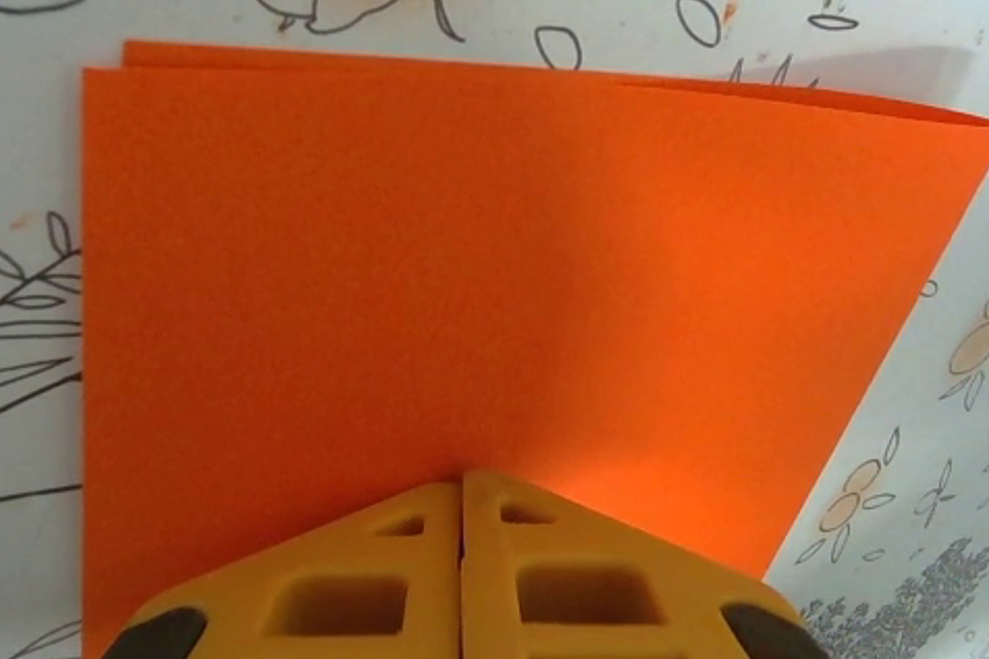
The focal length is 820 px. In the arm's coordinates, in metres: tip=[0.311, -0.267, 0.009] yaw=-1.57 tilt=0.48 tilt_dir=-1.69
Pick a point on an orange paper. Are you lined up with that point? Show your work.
Orange paper: pixel (381, 275)
Going straight down, the gripper lands at: (457, 512)
Error right in the image ≈ -0.008 m
Error up in the image ≈ 0.036 m
Image right, in the arm's axes = (cos(yaw), sin(yaw)) = (cos(-1.57), sin(-1.57)) = (0.001, -1.000)
Image up, in the arm's axes = (-sin(yaw), cos(yaw)) = (1.000, 0.001)
Move = error right × image right + error up × image up = -0.008 × (0.001, -1.000) + 0.036 × (1.000, 0.001) = (0.036, 0.008) m
Goal = tip + move = (0.311, -0.267) + (0.036, 0.008) = (0.347, -0.259) m
Distance to move = √(0.036² + 0.008²) = 0.037 m
Lined up (within 0.02 m)? 0.037 ≥ 0.02, so no
